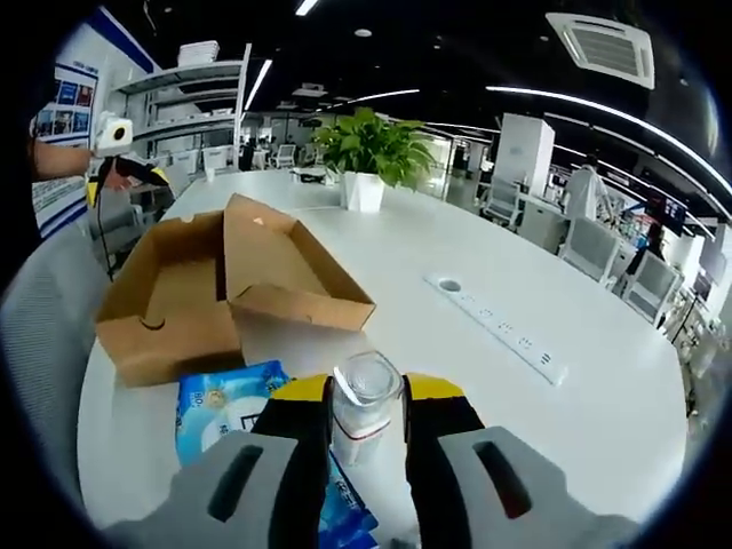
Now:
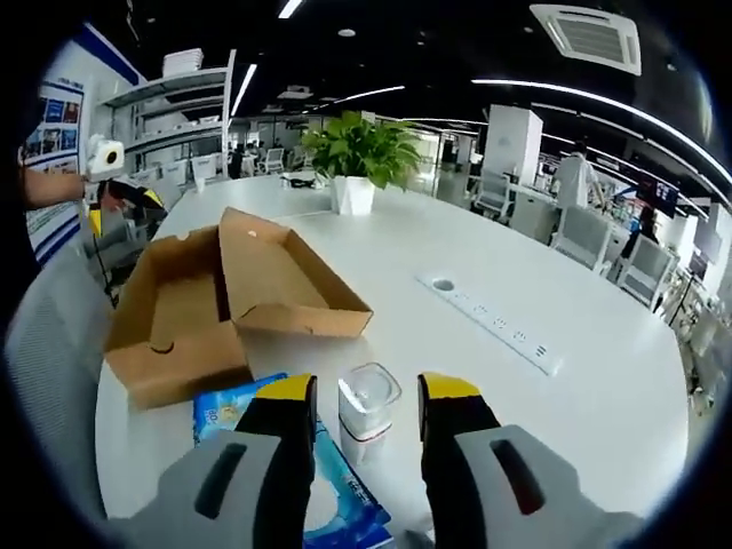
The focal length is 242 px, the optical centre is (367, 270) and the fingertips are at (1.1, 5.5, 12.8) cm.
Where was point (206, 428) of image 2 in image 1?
[190, 411]
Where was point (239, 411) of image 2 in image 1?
[228, 397]
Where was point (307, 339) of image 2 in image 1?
[307, 328]
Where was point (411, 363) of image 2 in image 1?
[412, 359]
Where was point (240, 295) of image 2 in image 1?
[240, 280]
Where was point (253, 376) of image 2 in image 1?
[245, 362]
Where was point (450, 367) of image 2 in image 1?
[444, 369]
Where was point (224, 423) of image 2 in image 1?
[209, 408]
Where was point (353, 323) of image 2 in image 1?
[354, 316]
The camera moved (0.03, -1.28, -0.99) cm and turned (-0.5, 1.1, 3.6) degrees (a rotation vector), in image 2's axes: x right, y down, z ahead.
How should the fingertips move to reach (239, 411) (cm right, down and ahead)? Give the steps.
Match in image 1: (228, 397)
Lens distortion: too large to triangulate
Depth ~ 16.1 cm
Right of the camera ~ -11.0 cm
Down from the camera ~ 12.1 cm
From the fingertips = (right, down, depth) - fingertips = (-11.0, 12.1, 16.1) - (1.1, 5.5, 12.8) = (-12.1, 6.6, 3.3) cm
Between the fingers? no
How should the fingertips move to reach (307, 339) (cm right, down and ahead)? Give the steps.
Match in image 1: (307, 328)
Lens distortion: small
With the camera's turn undone = (307, 328) rotated by (0.5, -1.1, -3.6) degrees = (306, 330)
Shift in y = 330 - 339 = -9 px, too small to triangulate
Depth ~ 29.5 cm
Right of the camera ~ -7.7 cm
Down from the camera ~ 8.8 cm
From the fingertips = (right, down, depth) - fingertips = (-7.7, 8.8, 29.5) - (1.1, 5.5, 12.8) = (-8.8, 3.3, 16.7) cm
Between the fingers? no
